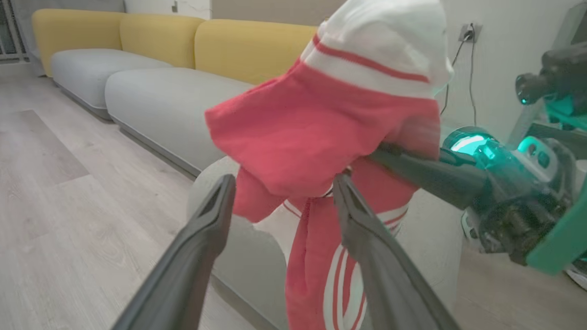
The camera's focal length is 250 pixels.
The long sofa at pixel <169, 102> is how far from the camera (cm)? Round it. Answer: approximately 103 cm
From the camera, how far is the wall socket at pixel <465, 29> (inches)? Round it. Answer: approximately 47 in
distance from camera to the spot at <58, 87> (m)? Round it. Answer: approximately 2.06 m
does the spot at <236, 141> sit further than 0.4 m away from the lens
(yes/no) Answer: no
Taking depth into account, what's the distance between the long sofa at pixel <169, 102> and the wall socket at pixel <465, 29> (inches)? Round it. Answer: approximately 58 in
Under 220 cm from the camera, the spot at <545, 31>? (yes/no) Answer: yes
